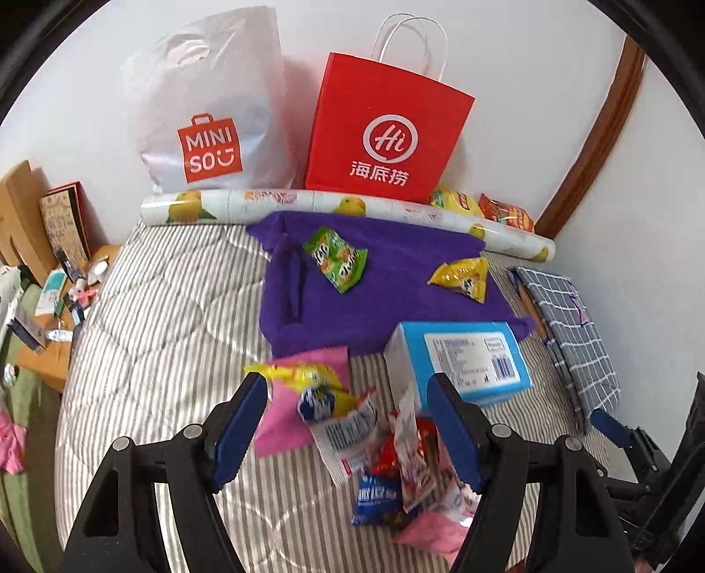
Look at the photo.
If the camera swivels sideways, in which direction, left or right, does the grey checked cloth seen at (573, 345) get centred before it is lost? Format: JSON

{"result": "right"}

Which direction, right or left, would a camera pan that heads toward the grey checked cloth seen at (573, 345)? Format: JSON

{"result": "right"}

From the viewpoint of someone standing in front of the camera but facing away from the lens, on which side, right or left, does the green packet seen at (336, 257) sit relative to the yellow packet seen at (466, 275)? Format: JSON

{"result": "left"}

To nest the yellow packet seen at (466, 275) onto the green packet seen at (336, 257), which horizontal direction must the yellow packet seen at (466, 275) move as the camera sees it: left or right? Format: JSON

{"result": "left"}

